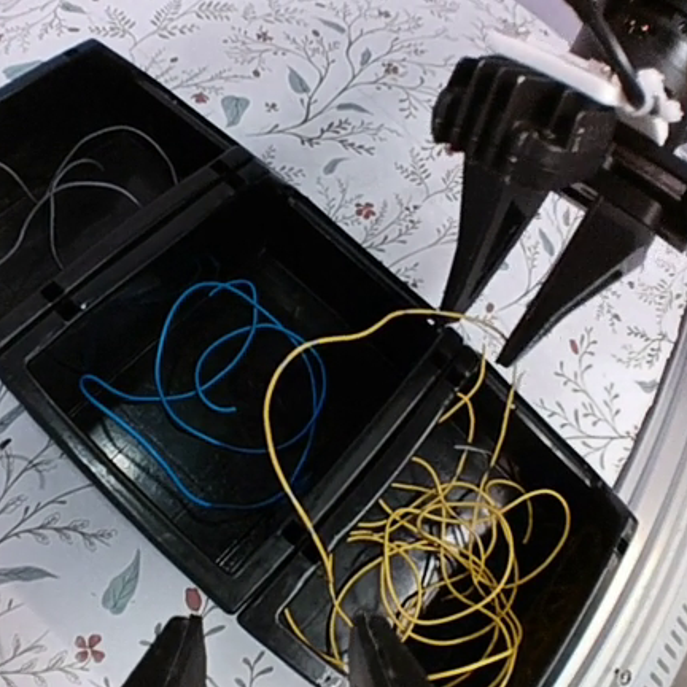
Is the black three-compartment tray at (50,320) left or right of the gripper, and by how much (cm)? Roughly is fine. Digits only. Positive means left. 8
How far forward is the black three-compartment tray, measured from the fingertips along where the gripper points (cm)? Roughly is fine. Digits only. 11
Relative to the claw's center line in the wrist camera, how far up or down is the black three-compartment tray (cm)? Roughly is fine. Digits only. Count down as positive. -2
